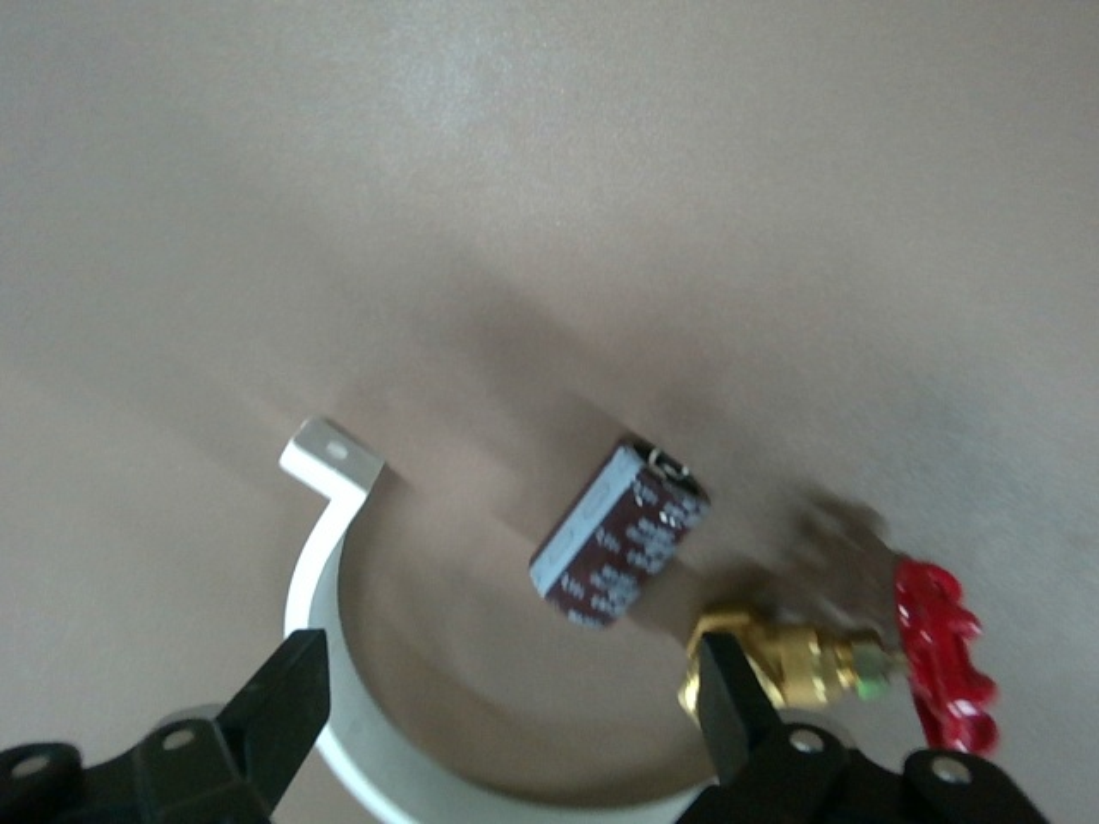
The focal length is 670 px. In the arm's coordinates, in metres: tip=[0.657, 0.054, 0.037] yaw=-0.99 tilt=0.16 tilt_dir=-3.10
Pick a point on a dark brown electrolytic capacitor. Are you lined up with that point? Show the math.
Dark brown electrolytic capacitor: pixel (643, 502)
Spot straight below the gripper: (534, 586)
Error right in the image ~ 0.032 m
Error up in the image ~ 0.039 m
Image right, in the arm's axes = (cos(yaw), sin(yaw)) = (cos(-0.99), sin(-0.99)) = (0.549, -0.836)
Image up, in the arm's axes = (-sin(yaw), cos(yaw)) = (0.836, 0.549)
Move = error right * image right + error up * image up = 0.032 * (0.549, -0.836) + 0.039 * (0.836, 0.549) = (0.050, -0.005) m
New position = tip + move = (0.657, 0.054) + (0.050, -0.005) = (0.707, 0.049) m
Distance to move = sqrt(0.050**2 + (-0.005)**2) = 0.050 m
Lined up (within 0.02 m)? 0.050 >= 0.02, so no
